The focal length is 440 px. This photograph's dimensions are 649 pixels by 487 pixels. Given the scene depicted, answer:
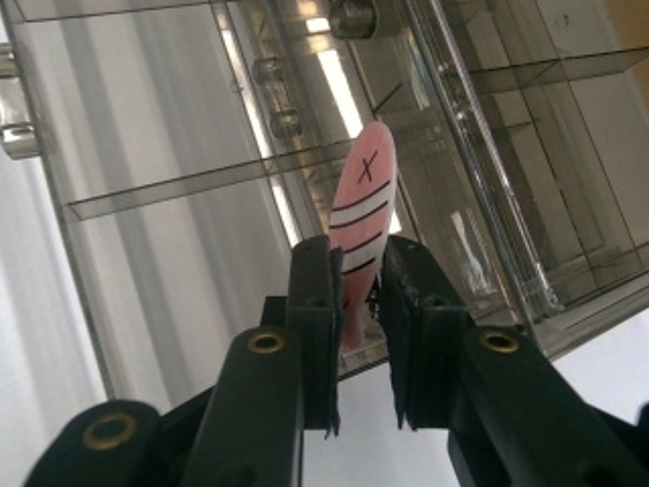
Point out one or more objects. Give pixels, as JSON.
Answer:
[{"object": "pink fish lure", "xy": [357, 216]}]

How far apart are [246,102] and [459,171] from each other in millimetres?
124

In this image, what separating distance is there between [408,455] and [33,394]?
15.2cm

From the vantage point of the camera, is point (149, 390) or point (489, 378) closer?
point (489, 378)

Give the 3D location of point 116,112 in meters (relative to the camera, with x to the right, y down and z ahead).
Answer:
(-0.087, -0.055, 0.182)

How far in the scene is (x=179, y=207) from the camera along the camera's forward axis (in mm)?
184

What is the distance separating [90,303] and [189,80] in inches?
4.14

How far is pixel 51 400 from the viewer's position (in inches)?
6.03

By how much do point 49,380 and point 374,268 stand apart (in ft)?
0.43

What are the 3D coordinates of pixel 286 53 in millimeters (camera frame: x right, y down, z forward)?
(-15, -78, 180)

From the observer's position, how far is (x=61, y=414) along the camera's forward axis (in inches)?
6.03

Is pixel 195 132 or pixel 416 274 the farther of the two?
pixel 195 132

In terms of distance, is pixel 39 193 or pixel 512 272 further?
pixel 39 193

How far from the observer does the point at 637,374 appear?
259 mm

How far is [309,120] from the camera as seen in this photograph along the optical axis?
178mm

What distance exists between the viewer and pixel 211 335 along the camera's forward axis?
177 mm

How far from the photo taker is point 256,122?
20.5 cm

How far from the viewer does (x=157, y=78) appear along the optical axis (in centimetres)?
19.2
